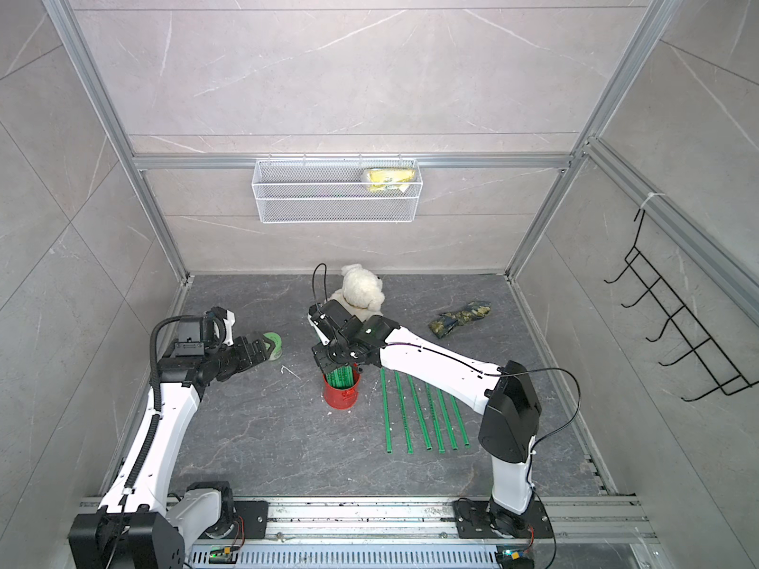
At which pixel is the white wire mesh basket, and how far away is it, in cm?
(384, 190), 90.8 cm
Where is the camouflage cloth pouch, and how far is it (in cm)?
(440, 327), 106.7 cm
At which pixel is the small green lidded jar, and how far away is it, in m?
(274, 337), 1.002 m
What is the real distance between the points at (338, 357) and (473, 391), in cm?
27.8
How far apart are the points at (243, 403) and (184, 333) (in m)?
0.390
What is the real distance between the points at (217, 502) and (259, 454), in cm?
21.4
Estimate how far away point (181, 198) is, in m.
1.042
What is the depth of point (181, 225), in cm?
111.9
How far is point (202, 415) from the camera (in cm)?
91.2
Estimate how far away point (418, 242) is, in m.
1.175
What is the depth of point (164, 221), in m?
1.098
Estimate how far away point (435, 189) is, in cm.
101.3
